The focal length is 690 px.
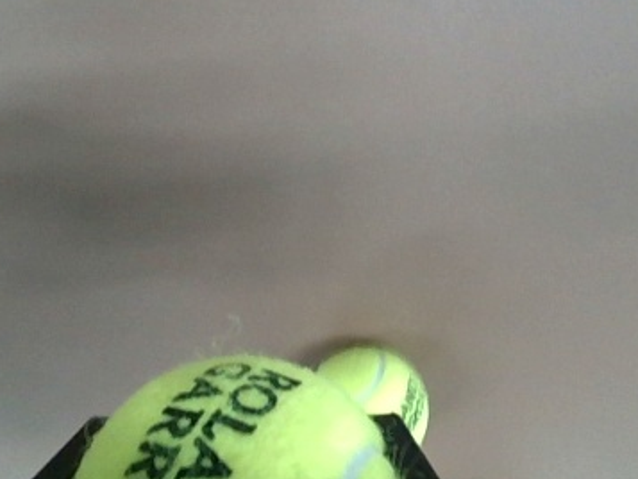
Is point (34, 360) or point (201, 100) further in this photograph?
point (34, 360)

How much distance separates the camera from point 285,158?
0.357m

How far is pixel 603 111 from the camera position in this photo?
0.352m

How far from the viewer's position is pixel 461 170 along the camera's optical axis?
36.4 centimetres

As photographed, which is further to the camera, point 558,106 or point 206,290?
point 206,290

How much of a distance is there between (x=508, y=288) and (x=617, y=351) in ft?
0.271

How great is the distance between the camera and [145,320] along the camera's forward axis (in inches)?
15.73

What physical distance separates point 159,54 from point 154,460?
0.260 metres

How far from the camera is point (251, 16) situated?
323 millimetres

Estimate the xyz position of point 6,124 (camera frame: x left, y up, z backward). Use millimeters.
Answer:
(160, 59, -343)

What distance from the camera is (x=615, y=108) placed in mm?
351

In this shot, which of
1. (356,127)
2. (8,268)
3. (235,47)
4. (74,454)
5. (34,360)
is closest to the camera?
(74,454)

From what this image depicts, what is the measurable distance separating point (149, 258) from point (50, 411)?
0.418 feet

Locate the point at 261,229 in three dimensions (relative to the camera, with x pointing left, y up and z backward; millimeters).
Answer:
(31, 6, -376)

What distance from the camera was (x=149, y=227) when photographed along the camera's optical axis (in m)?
0.373

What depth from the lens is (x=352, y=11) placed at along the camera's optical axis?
0.324 m

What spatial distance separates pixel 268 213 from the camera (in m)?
0.371

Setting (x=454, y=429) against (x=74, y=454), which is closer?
(x=74, y=454)

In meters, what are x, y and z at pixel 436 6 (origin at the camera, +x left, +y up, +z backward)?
(-0.056, 0.111, -0.324)

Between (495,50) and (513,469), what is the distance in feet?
0.897

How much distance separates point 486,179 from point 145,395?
0.280 metres

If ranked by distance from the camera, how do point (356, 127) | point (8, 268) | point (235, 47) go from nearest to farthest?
point (235, 47) < point (356, 127) < point (8, 268)

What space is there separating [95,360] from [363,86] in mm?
225
